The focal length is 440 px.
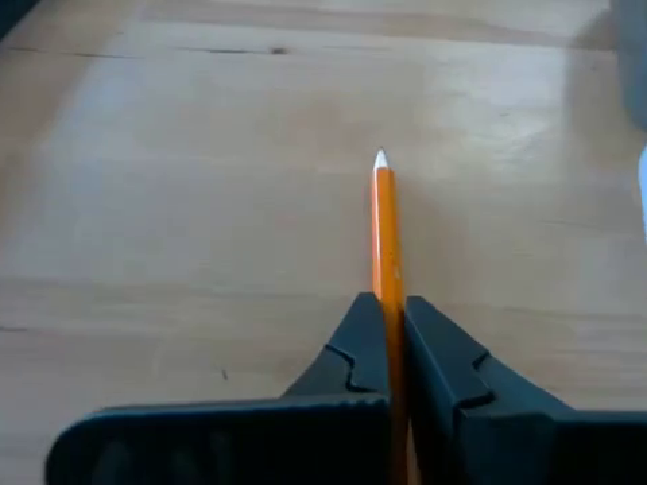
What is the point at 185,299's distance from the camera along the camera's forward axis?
0.363 ft

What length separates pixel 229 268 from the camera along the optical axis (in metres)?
0.12

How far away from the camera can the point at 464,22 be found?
169 mm

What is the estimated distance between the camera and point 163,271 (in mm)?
116

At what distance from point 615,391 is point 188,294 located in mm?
103

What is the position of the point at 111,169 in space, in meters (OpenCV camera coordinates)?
(-0.064, -0.022, 0.139)

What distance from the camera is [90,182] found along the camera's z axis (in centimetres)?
13.6

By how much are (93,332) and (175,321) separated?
19 millimetres

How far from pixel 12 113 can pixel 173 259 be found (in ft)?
0.28

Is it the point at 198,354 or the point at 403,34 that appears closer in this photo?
the point at 198,354

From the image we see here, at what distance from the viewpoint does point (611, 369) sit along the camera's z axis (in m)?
0.10

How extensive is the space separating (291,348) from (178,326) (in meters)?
0.03

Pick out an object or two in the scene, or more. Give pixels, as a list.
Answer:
- orange pencil [384,229]

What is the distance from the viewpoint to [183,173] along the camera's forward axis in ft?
0.45

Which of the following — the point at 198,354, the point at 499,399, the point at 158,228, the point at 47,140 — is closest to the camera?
the point at 499,399

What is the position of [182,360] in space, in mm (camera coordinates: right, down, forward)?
(-32, 27, 101)

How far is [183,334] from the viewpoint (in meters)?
0.10

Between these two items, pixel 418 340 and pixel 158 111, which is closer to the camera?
pixel 418 340
